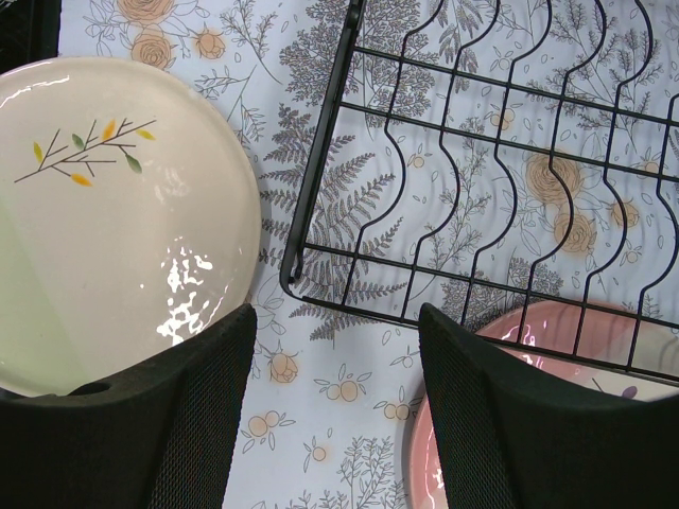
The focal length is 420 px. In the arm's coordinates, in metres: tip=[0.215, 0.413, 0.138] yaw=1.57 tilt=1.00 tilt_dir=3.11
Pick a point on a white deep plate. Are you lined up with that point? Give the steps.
White deep plate: pixel (131, 222)
Where the gripper would land if lowered straight down: (328, 313)
Gap right in the picture ≈ -0.123 m
Gap up in the picture ≈ 0.056 m
Picture right, in the arm's axes = (cos(yaw), sin(yaw)) = (cos(1.57), sin(1.57)) = (0.001, 1.000)
Picture up, in the arm's axes = (-sin(yaw), cos(yaw)) = (-1.000, 0.001)
Move = gap right × picture right + gap up × picture up = -0.123 × (0.001, 1.000) + 0.056 × (-1.000, 0.001) = (-0.056, -0.123) m
Goal = tip + move = (0.215, 0.413) + (-0.056, -0.123) = (0.159, 0.290) m
Distance to move = √((-0.056)² + (-0.123)²) = 0.135 m
Lined up (within 0.02 m)? 0.135 ≥ 0.02, so no
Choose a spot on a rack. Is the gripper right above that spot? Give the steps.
Rack: pixel (329, 269)
Where the gripper would land if lowered straight down: (328, 313)
Gap right in the picture ≈ 0.001 m
Gap up in the picture ≈ 0.028 m
Picture right, in the arm's axes = (cos(yaw), sin(yaw)) = (cos(1.57), sin(1.57)) = (0.001, 1.000)
Picture up, in the arm's axes = (-sin(yaw), cos(yaw)) = (-1.000, 0.001)
Move = gap right × picture right + gap up × picture up = 0.001 × (0.001, 1.000) + 0.028 × (-1.000, 0.001) = (-0.028, 0.001) m
Goal = tip + move = (0.215, 0.413) + (-0.028, 0.001) = (0.187, 0.414) m
Distance to move = √((-0.028)² + 0.001²) = 0.028 m
Lined up (within 0.02 m)? 0.028 ≥ 0.02, so no
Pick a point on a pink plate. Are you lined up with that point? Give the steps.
Pink plate: pixel (553, 322)
Where the gripper would land if lowered straight down: (328, 313)
Gap right in the picture ≈ 0.142 m
Gap up in the picture ≈ -0.006 m
Picture right, in the arm's axes = (cos(yaw), sin(yaw)) = (cos(1.57), sin(1.57)) = (0.001, 1.000)
Picture up, in the arm's axes = (-sin(yaw), cos(yaw)) = (-1.000, 0.001)
Move = gap right × picture right + gap up × picture up = 0.142 × (0.001, 1.000) + (-0.006) × (-1.000, 0.001) = (0.006, 0.142) m
Goal = tip + move = (0.215, 0.413) + (0.006, 0.142) = (0.221, 0.555) m
Distance to move = √(0.006² + 0.142²) = 0.142 m
Lined up (within 0.02 m)? 0.142 ≥ 0.02, so no
